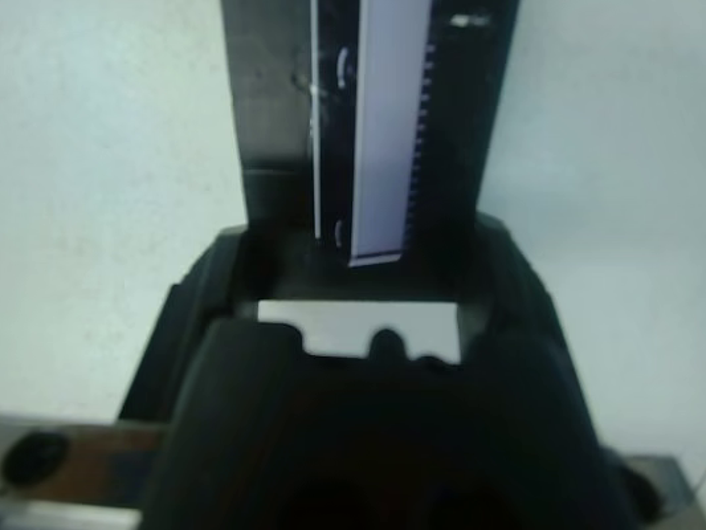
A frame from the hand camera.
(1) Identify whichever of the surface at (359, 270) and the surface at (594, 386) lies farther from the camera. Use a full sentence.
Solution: Looking at the surface at (359, 270) and the surface at (594, 386), the one further back is the surface at (594, 386).
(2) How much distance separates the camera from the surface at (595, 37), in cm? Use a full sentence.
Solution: From the lens, the surface at (595, 37) is about 11.2 centimetres away.
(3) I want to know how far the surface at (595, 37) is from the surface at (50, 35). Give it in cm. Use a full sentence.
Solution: The segment joining the surface at (595, 37) and the surface at (50, 35) has a length of 15.6 centimetres.
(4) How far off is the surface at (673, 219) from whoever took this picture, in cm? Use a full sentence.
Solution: The estimated depth of the surface at (673, 219) from the camera is 13.3 centimetres.
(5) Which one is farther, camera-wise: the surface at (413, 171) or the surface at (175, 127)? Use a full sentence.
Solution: Measured from the camera, the farther of the surface at (413, 171) and the surface at (175, 127) is the surface at (175, 127).
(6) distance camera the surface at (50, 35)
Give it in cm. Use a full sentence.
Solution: The surface at (50, 35) lies at roughly 10.7 centimetres from the camera.
